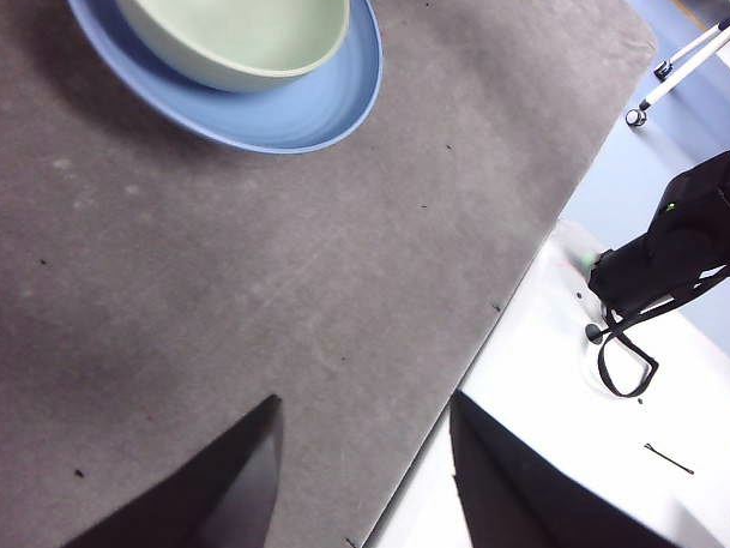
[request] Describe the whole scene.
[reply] A robot gripper's two dark fingers reach over a grey tabletop, where a pale green bowl sits on a blue plate near the top left. Beyond the table's edge, on the right, there is a white surface with a black device and cables on it. A blue floor and white legs on casters show at the upper right.
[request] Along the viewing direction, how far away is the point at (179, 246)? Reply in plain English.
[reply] Around 360 millimetres.
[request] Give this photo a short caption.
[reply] Bowl and plate on a grey table
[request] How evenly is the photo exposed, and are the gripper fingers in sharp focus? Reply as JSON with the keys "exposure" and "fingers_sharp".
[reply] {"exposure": "uneven, with the white surface on the right very bright and the tabletop darker", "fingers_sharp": false}
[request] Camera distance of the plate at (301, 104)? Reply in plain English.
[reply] I'd estimate 397 millimetres.
